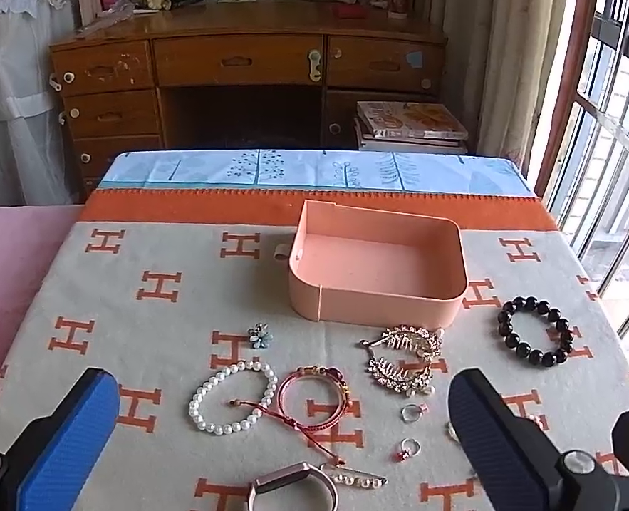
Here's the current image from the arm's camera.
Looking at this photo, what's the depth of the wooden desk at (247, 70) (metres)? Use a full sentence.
The z-distance from the camera to the wooden desk at (247, 70) is 1.173 m.
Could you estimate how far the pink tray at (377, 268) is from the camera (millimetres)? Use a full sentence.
From the lens, the pink tray at (377, 268) is about 489 mm away.
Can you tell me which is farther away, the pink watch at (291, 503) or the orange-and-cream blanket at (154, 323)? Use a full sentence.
Out of the pink watch at (291, 503) and the orange-and-cream blanket at (154, 323), the one further from the camera is the orange-and-cream blanket.
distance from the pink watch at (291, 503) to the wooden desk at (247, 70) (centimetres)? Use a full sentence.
Measured point to point, the pink watch at (291, 503) and the wooden desk at (247, 70) are 114.5 cm apart.
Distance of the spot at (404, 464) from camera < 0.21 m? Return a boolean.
false
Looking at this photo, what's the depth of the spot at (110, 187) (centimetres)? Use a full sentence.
Measured from the camera, the spot at (110, 187) is 59.9 cm away.
